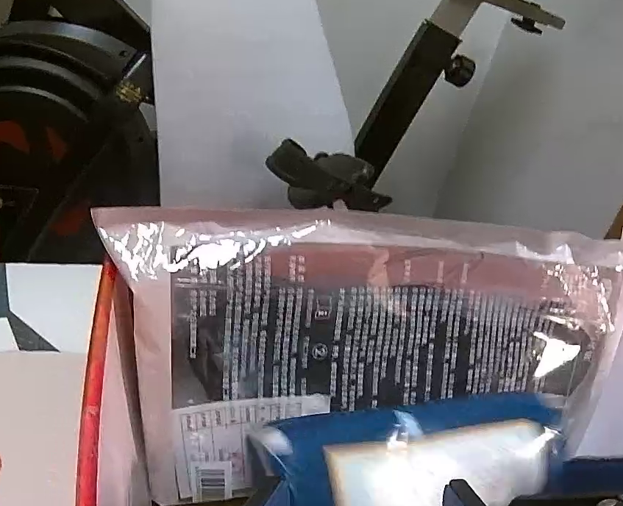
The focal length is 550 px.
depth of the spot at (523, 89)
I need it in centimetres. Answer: 98.2 centimetres
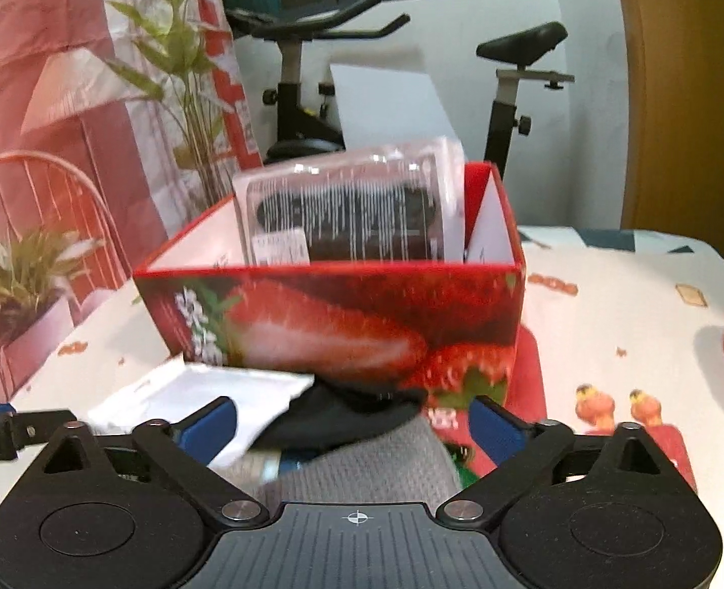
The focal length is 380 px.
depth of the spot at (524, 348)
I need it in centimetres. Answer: 31.9 centimetres
